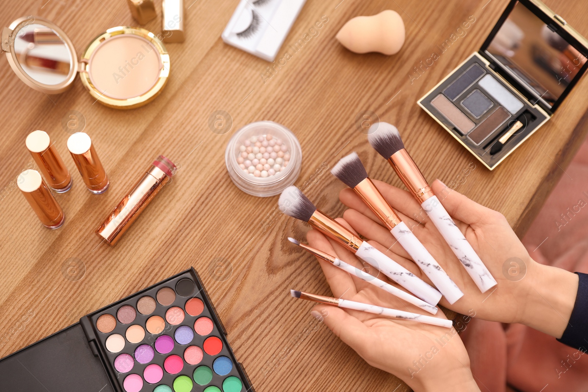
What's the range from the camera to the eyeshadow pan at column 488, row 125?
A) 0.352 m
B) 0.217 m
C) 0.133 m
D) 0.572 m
D
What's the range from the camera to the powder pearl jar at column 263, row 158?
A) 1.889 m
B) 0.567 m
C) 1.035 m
B
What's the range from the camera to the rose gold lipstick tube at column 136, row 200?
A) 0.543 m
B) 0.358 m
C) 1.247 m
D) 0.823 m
A
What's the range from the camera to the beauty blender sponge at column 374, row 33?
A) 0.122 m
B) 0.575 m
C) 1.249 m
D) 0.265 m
B
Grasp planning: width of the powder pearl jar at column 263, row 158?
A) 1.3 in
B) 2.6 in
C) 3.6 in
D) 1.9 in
B
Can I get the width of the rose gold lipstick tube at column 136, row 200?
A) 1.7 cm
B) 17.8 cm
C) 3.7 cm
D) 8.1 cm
A
